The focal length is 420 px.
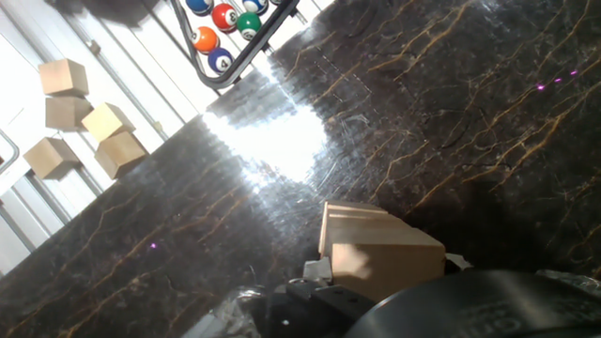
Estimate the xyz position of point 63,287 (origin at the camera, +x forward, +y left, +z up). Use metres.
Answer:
(0.435, 0.248, -0.118)

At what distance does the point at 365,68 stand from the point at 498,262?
23.6 centimetres

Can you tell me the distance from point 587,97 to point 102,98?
0.493 m

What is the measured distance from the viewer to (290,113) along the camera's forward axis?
1.424 ft

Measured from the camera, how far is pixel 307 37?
436mm

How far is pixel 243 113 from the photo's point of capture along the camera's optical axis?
435 millimetres

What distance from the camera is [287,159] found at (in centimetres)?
43.3

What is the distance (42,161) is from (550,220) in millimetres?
502

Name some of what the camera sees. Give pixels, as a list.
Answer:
- top block [385, 266]

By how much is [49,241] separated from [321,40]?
0.346 metres

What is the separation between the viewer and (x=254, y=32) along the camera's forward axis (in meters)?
0.424

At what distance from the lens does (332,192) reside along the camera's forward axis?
432 millimetres

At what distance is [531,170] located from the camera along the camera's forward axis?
428 mm

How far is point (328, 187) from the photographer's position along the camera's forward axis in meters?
0.432

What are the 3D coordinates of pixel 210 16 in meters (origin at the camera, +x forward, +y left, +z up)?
(0.436, 0.098, 0.159)
